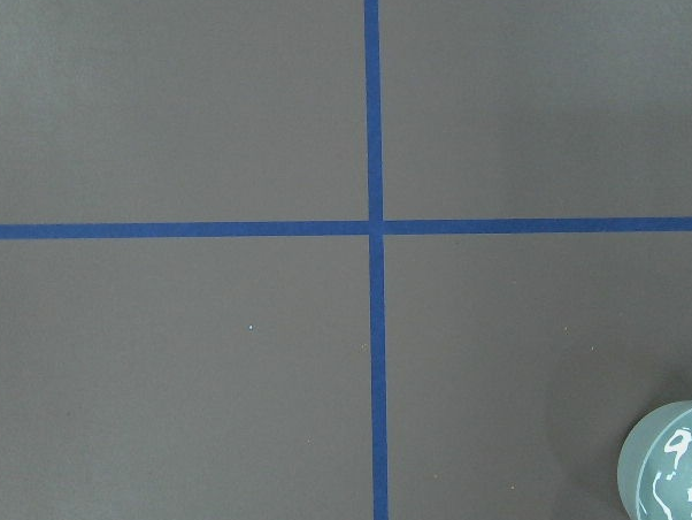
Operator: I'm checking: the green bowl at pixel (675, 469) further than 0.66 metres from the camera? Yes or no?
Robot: No.
